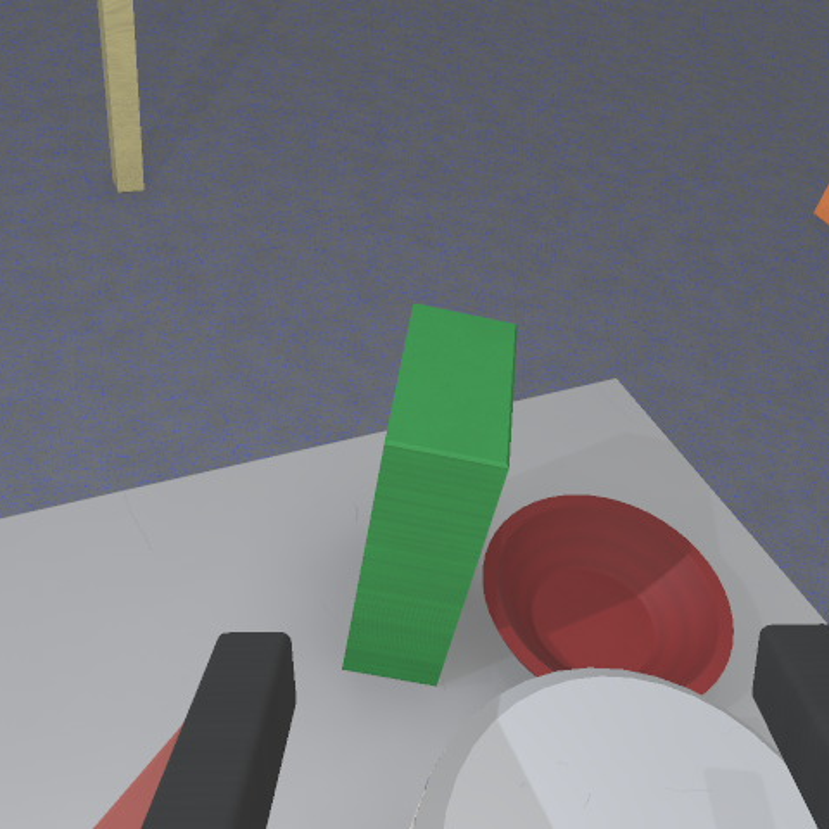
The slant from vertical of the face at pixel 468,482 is 0 degrees.
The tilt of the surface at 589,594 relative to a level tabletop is 0 degrees.
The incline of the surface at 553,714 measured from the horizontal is 0 degrees.
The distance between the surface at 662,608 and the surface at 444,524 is 11.5 centimetres.
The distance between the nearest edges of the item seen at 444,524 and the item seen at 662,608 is 0.8 centimetres.
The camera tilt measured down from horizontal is 43 degrees.
